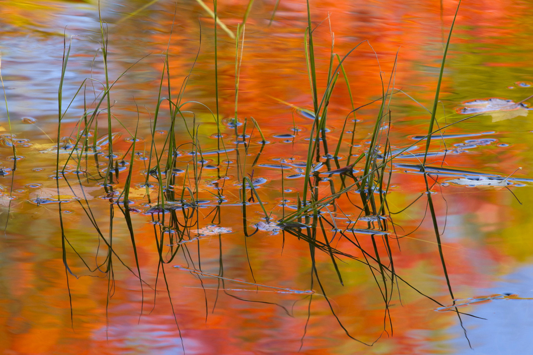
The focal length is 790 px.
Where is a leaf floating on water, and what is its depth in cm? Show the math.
Position in the image: (479, 182)
Edge pixels: (446, 181), (512, 183)
Size in pixels = √((512 - 446)² + (183 - 181)²) = 66 px
Actual size ≈ 9.2 cm
Distance = focal length · actual size / size in pixels = 790 · 9.2 / 66 = 110.1 cm
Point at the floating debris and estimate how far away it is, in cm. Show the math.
Position in the image: (246, 283)
Edge pixels: (172, 266), (314, 292)
Size in pixels = √((314 - 172)² + (292 - 266)²) = 144 px
Actual size ≈ 15.7 cm
Distance = focal length · actual size / size in pixels = 790 · 15.7 / 144 = 86.1 cm
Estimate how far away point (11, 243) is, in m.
0.934
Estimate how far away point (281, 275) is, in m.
0.889
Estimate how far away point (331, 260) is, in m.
0.917
